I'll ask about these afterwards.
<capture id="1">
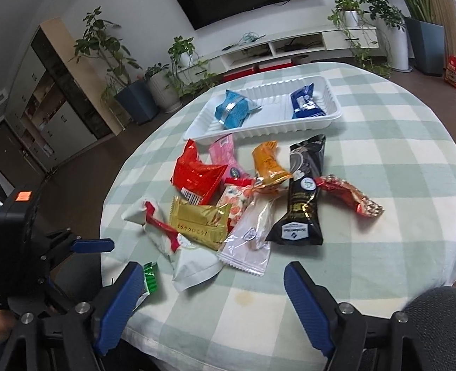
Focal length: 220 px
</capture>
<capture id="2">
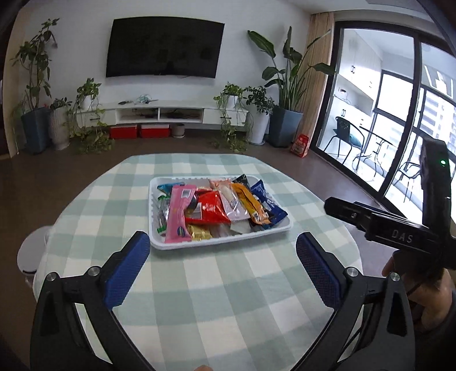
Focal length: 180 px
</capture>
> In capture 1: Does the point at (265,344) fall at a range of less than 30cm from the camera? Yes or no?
yes
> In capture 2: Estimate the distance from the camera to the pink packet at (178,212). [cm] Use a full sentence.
From the lens, the pink packet at (178,212) is about 31.8cm away.
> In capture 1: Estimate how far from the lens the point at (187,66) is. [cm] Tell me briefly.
The point at (187,66) appears at a camera distance of 196.2cm.
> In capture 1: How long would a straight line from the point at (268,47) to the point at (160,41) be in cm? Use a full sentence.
A straight line from the point at (268,47) to the point at (160,41) would be 118.5cm long.
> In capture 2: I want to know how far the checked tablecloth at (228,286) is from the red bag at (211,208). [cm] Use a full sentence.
A straight line from the checked tablecloth at (228,286) to the red bag at (211,208) would be 14.9cm long.
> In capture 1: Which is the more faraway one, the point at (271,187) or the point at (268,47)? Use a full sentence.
Between the point at (268,47) and the point at (271,187), the one that lies farther from the camera is the point at (268,47).
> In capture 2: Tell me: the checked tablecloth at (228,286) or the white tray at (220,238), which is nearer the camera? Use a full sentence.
Weighing the checked tablecloth at (228,286) against the white tray at (220,238) for camera distance, the nearer is the checked tablecloth.
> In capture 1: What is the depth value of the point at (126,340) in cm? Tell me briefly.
From the lens, the point at (126,340) is about 16.6cm away.
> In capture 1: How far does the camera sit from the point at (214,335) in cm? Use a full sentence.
Looking through the camera, the point at (214,335) is about 14.8cm away.
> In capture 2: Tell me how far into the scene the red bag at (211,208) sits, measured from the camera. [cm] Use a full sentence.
The estimated depth of the red bag at (211,208) from the camera is 33.5cm.
